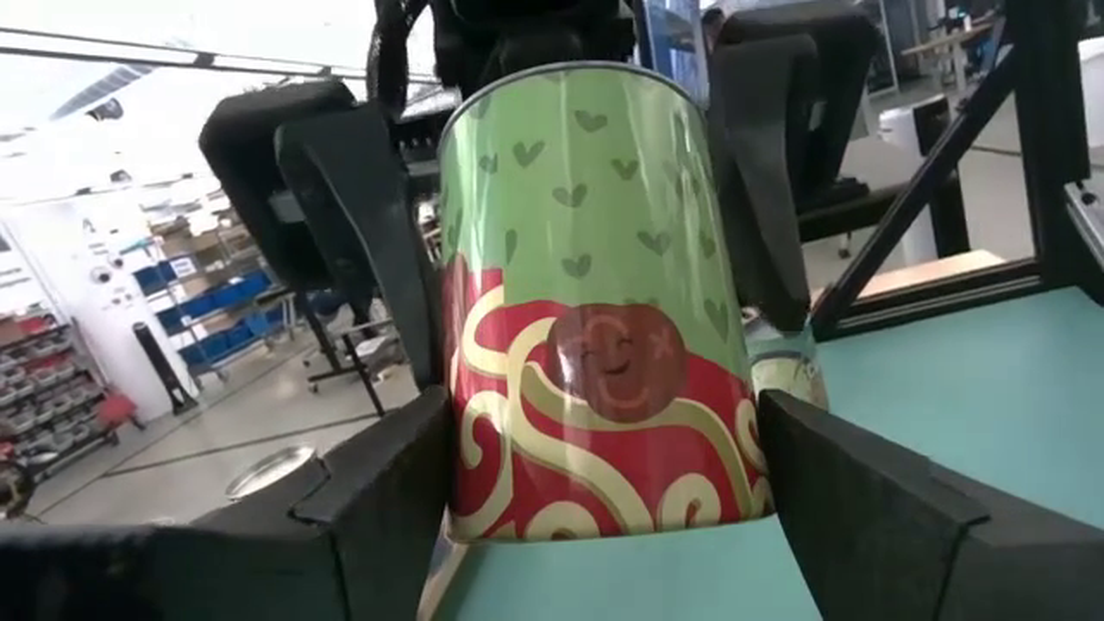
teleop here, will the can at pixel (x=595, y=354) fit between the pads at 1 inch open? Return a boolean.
false
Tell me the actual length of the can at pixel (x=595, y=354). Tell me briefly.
The longest side of the can at pixel (x=595, y=354) is approximately 3.2 inches.
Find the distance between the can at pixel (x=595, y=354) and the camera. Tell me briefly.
In camera coordinates, the can at pixel (x=595, y=354) has a depth of 3.5 inches.
